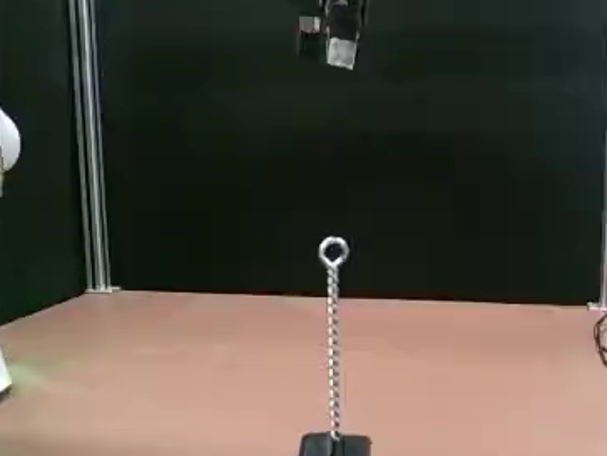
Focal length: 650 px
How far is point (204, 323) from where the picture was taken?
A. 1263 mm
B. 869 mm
A
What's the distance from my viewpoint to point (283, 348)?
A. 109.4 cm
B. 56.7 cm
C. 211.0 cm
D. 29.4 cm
A
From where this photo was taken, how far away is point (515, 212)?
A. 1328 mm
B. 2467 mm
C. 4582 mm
A
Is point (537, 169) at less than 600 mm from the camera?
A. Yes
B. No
B
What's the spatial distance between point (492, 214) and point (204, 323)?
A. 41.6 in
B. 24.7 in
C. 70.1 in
B
